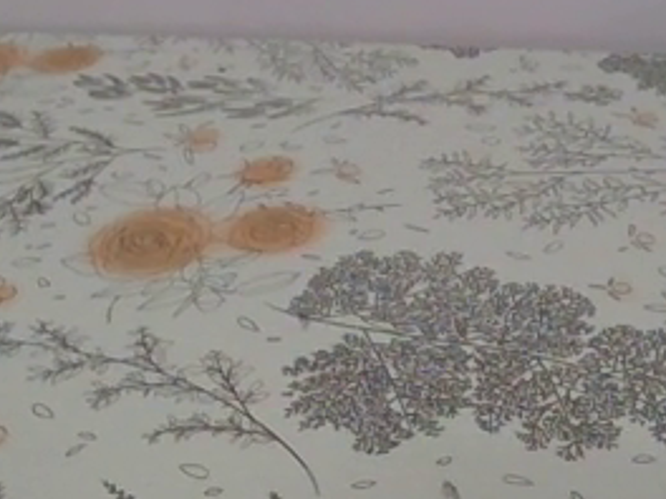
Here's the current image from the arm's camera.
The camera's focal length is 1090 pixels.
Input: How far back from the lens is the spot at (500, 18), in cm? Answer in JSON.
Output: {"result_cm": 47.3}
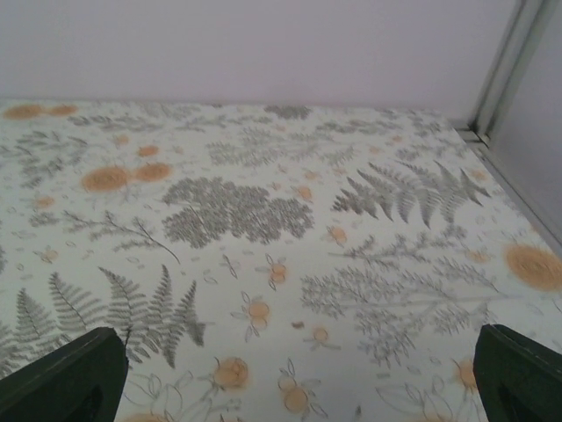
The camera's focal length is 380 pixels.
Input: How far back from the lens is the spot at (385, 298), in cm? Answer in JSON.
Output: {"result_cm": 25.3}
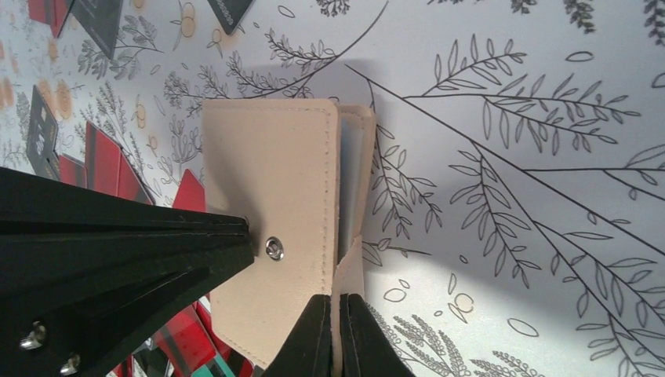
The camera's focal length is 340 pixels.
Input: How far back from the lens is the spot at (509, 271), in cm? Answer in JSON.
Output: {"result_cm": 9.4}
